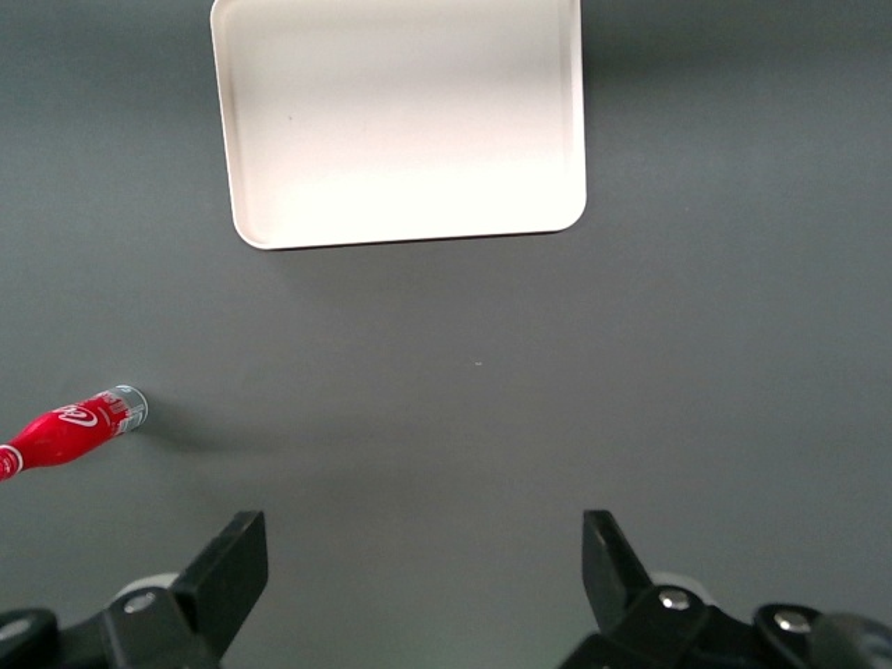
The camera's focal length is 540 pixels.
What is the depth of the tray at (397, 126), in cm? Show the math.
Physical size ≈ 38.4 cm
Opposite edges: (222, 125), (583, 115)
Size in the image = √((583 − 222)² + (125 − 115)²) = 361 px
Distance from the camera = focal length × physical size ÷ size in the image = 540 × 38.4 ÷ 361 = 57.4 cm
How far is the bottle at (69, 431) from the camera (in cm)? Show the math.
Physical size ≈ 5.1 cm
Opposite edges: (61, 408), (79, 456)
Size in the image = √((79 − 61)² + (456 − 408)²) = 51 px
Distance from the camera = focal length × physical size ÷ size in the image = 540 × 5.1 ÷ 51 = 54.0 cm
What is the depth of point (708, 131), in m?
0.572
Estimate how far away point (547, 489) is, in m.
0.623
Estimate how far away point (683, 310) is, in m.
0.597
